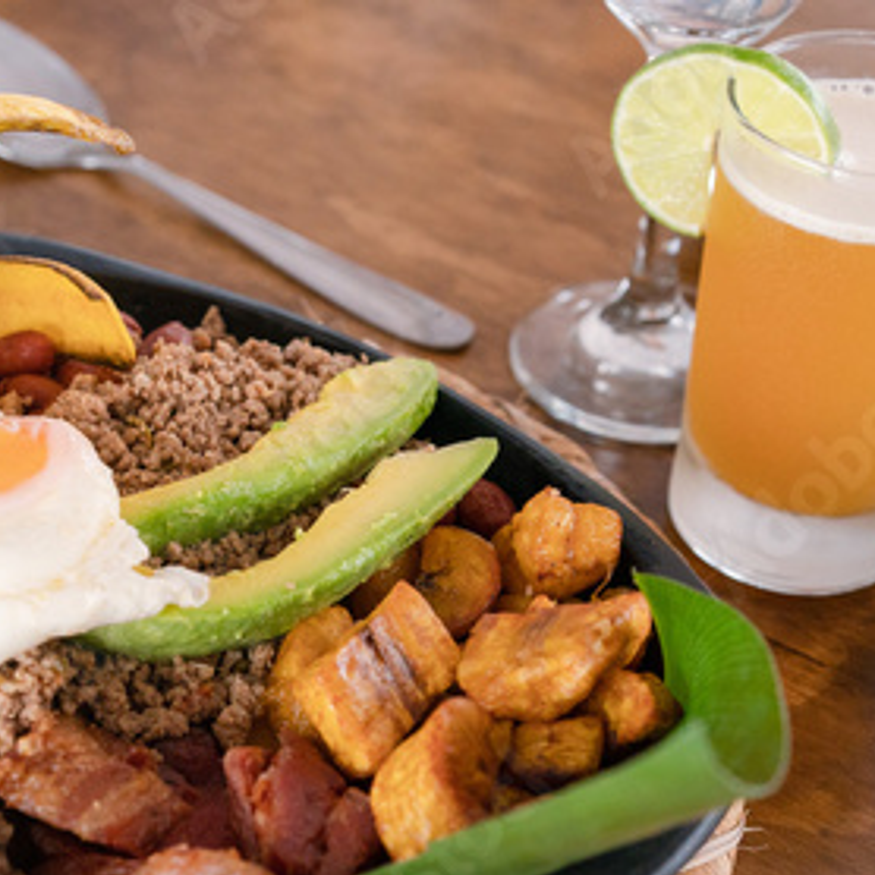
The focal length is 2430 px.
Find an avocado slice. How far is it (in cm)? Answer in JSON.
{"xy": [313, 558], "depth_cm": 60.1}
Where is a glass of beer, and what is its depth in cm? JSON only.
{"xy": [838, 316], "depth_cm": 66.3}
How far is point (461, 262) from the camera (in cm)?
85.3
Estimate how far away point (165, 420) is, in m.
0.66
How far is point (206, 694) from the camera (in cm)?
60.5
